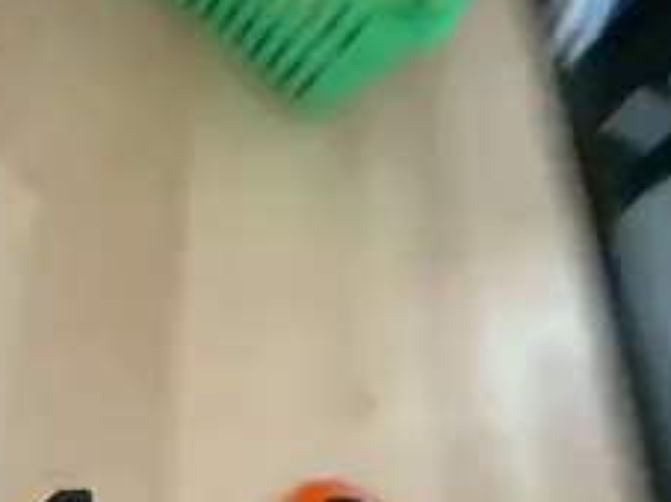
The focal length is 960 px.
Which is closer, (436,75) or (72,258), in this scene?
(72,258)

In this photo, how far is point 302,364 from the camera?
0.304 meters

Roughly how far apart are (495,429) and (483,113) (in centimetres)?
17.4

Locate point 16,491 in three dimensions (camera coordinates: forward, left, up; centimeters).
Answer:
(21.4, 7.5, -5.7)

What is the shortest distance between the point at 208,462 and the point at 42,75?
135 mm

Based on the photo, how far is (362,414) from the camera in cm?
30.8

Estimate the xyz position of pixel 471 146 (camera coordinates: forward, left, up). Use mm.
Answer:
(446, -55, 44)

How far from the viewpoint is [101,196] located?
11.33 inches

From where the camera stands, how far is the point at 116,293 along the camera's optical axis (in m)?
0.271

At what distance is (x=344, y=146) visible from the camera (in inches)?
15.18

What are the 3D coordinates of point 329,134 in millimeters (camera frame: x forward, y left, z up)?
(385, 4, 44)

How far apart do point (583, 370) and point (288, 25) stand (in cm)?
17.7

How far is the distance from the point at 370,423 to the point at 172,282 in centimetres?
7.8

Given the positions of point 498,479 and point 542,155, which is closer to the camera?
point 498,479

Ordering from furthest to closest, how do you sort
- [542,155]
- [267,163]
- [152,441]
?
[542,155], [267,163], [152,441]

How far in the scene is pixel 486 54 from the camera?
502 millimetres

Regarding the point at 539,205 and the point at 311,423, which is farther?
the point at 539,205

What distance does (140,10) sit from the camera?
352mm

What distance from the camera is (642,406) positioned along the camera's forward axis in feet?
1.332

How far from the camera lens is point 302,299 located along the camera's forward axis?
0.321 metres

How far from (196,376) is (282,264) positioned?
2.53 inches

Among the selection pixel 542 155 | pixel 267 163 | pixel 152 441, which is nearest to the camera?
pixel 152 441
